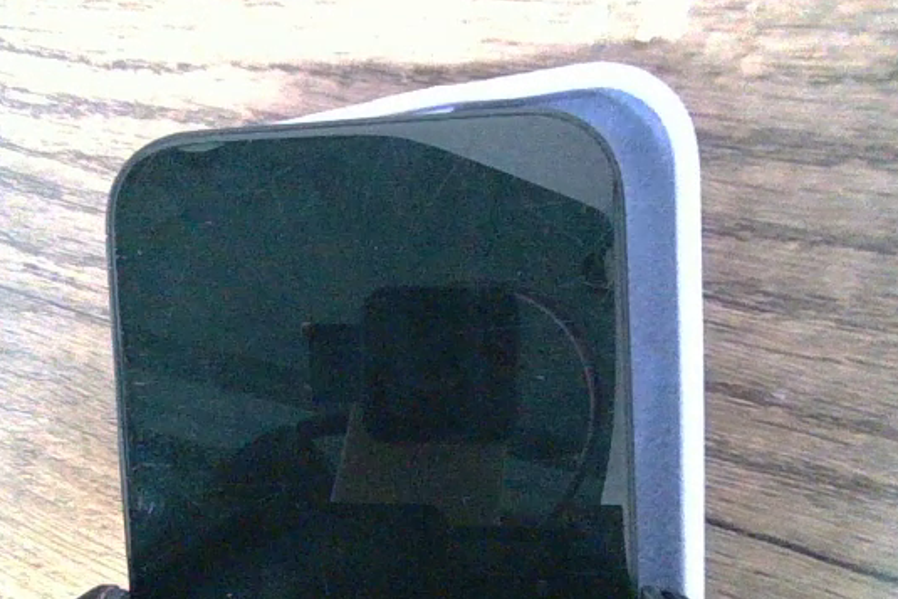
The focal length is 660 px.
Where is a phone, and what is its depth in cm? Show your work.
Position in the image: (396, 465)
Endpoints: (123, 473), (685, 438)
Size in the image = √((685 - 123)² + (473 - 438)²) = 563 px
Physical size ≈ 8.1 cm
Depth = focal length × physical size / size in the image = 660 × 8.1 / 563 = 9.5 cm
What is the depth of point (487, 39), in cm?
10.3
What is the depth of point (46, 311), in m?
0.14
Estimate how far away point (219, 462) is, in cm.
9.2
